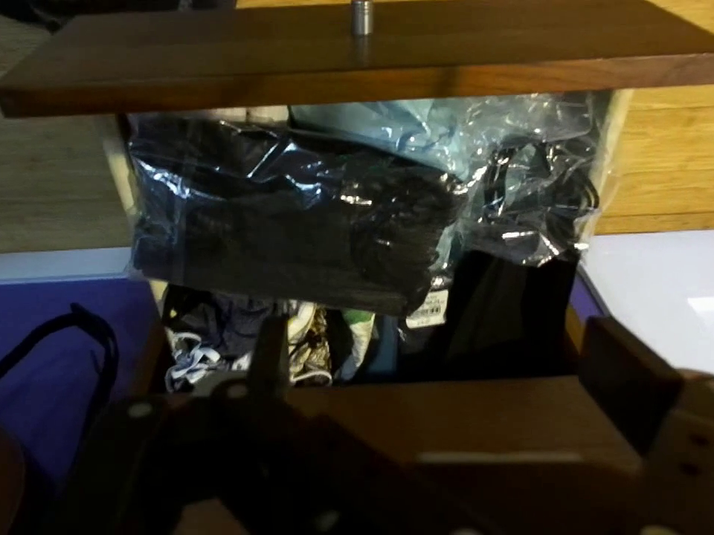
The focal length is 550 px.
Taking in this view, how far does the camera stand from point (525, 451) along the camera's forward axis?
33.2cm

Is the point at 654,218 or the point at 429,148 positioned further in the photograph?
the point at 654,218

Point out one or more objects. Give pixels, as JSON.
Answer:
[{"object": "barcode", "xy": [430, 310]}, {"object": "metal knob", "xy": [362, 18]}]

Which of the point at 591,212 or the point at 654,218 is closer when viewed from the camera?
the point at 591,212

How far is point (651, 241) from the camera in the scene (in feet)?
3.799

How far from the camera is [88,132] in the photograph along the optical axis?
1.016 m

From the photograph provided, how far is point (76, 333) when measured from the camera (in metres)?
0.954

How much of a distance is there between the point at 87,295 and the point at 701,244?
4.063 feet

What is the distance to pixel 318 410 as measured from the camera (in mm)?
360

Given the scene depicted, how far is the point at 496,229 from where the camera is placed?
1.118 ft

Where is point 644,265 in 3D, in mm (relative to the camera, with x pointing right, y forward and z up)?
(565, 1105, 3)

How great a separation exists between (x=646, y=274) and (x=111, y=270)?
3.490ft

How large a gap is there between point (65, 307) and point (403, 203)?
0.934m

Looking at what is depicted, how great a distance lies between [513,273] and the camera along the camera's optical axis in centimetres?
38.4

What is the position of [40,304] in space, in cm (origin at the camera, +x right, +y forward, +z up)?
(-61.8, 104.0, -7.2)

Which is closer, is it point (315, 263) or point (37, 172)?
point (315, 263)

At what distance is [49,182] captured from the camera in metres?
1.074

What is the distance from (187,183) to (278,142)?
5.8cm
